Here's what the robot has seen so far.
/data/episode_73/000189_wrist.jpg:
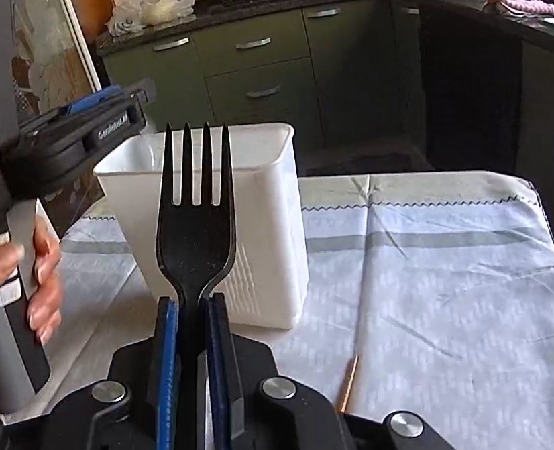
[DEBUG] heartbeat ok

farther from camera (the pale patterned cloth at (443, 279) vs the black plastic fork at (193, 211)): The pale patterned cloth
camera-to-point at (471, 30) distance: 103.8 cm
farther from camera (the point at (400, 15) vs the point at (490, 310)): The point at (400, 15)
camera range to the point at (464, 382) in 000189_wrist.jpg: 27.4 cm
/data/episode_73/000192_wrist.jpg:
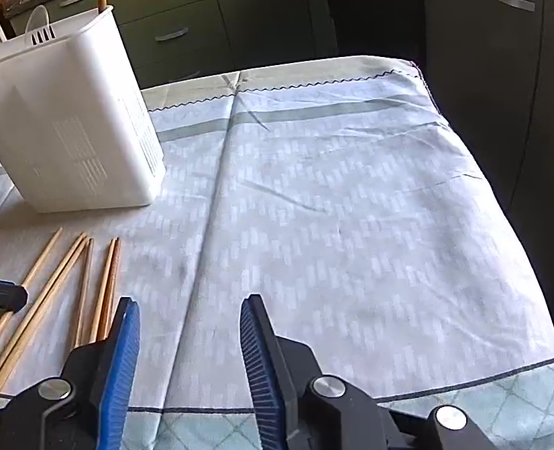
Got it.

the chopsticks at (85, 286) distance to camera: 27.3 cm
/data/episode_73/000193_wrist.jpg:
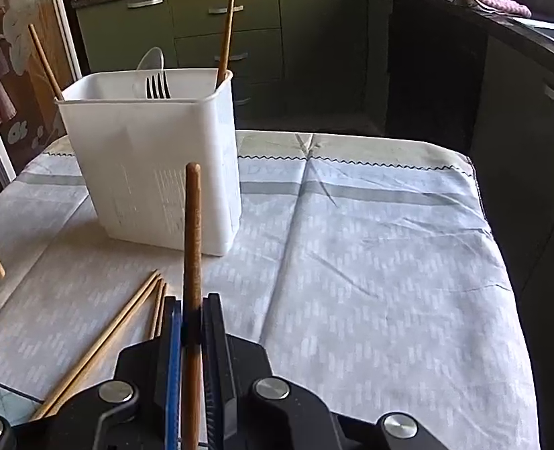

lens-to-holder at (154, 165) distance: 31.8 cm
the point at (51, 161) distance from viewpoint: 52.7 cm
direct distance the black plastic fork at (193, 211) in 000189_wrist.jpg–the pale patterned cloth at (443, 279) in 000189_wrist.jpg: 29.0 cm
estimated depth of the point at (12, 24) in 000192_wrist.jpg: 132.5 cm
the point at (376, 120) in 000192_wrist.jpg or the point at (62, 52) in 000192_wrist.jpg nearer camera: The point at (62, 52) in 000192_wrist.jpg
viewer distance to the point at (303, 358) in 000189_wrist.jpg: 31.9 cm
